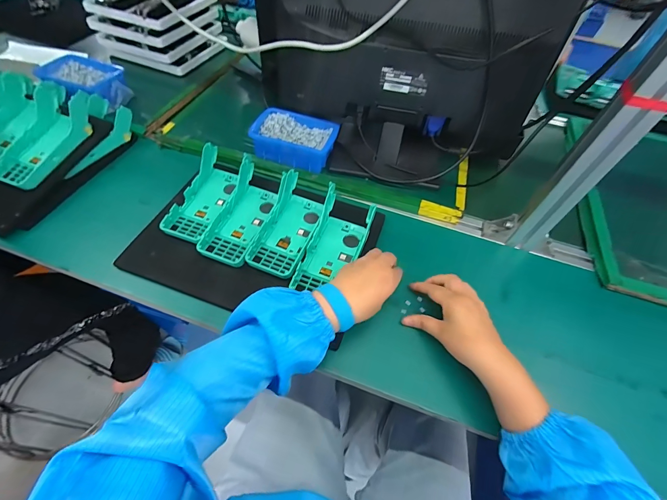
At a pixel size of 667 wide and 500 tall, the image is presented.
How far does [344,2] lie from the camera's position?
468mm

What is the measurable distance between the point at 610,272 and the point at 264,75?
0.727 m

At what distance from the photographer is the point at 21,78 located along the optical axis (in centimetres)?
56.4

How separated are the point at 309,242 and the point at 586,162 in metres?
0.373

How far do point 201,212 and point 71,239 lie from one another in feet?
0.746

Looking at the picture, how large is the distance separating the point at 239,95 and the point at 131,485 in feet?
2.309

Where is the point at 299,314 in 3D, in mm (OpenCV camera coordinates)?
(-36, 69, 333)

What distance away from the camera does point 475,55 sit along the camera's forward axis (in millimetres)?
469

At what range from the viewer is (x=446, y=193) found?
0.569 m

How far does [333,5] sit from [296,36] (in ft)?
0.232

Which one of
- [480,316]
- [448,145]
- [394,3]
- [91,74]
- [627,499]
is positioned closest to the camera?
[627,499]

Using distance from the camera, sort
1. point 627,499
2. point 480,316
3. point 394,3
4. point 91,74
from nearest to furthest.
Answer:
point 627,499, point 480,316, point 394,3, point 91,74

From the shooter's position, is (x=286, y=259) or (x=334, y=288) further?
(x=286, y=259)

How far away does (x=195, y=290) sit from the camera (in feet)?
1.569

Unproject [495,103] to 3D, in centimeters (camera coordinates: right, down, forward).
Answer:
(25.9, -23.4, 49.9)

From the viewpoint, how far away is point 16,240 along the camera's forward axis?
478 millimetres

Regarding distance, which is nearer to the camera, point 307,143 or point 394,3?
point 394,3

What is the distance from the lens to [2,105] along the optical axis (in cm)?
54.0

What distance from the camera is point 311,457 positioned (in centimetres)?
50.1

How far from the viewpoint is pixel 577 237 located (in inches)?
22.04

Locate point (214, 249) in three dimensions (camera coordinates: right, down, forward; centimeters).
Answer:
(-18.2, 0.0, 47.6)

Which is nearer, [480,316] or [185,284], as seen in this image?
[480,316]

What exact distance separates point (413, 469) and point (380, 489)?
62 millimetres
